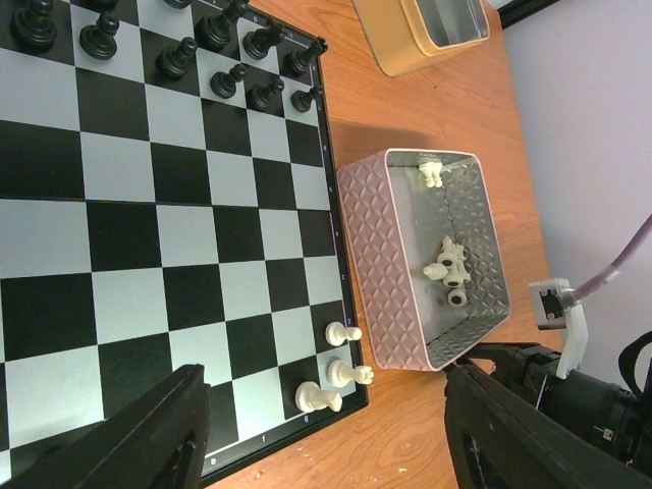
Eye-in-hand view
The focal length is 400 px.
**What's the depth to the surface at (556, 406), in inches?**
approx. 11.7 inches

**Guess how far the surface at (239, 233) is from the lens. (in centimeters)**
approx. 23.1 centimeters

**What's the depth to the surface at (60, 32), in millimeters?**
approx. 180 millimeters

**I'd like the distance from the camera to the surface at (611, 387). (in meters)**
approx. 0.295 meters

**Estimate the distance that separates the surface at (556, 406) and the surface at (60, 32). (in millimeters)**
approx. 387 millimeters

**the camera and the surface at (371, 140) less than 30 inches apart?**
yes

